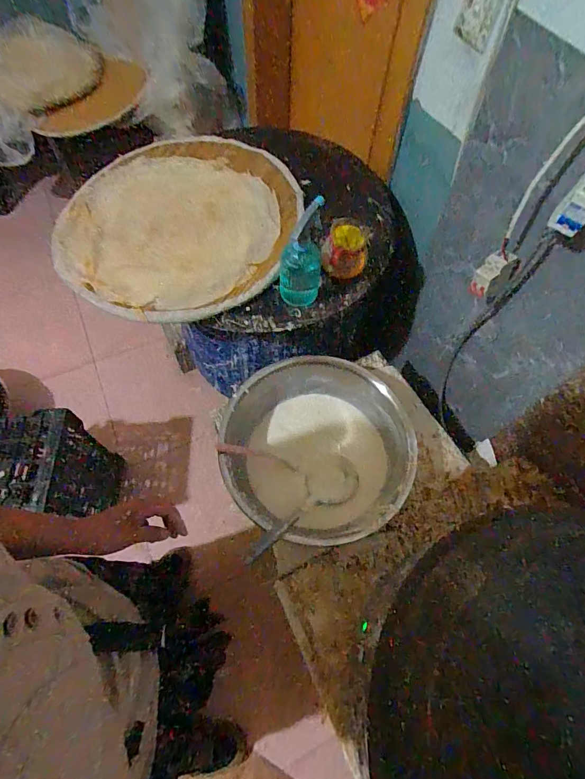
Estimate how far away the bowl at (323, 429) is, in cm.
87.1
